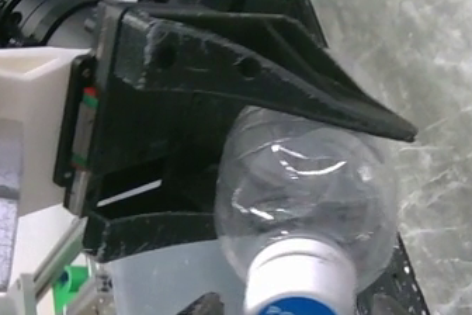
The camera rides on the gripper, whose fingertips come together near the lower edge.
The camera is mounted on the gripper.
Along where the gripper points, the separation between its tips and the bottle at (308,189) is 4.7 centimeters.
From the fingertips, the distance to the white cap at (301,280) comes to 1.1 centimeters.
